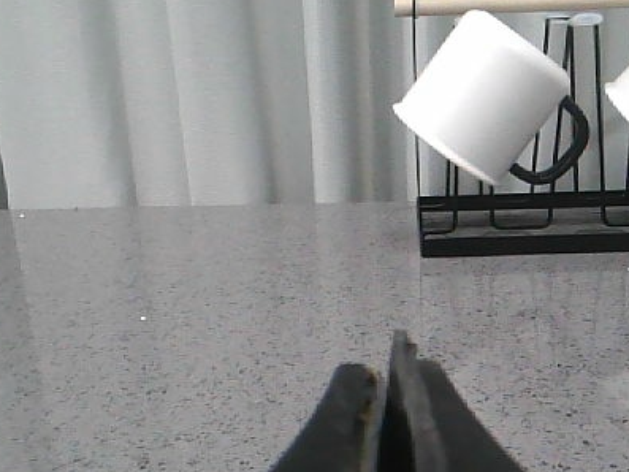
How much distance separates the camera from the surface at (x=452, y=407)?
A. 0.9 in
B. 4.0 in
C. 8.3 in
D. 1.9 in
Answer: B
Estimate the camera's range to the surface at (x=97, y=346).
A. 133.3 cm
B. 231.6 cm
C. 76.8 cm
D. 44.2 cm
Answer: D
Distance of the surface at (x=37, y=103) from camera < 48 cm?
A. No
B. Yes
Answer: A
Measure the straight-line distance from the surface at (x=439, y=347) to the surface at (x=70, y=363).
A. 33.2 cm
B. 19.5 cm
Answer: B
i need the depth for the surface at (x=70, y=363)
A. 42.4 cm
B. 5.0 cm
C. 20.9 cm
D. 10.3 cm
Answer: A
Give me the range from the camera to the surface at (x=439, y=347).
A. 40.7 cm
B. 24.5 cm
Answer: A
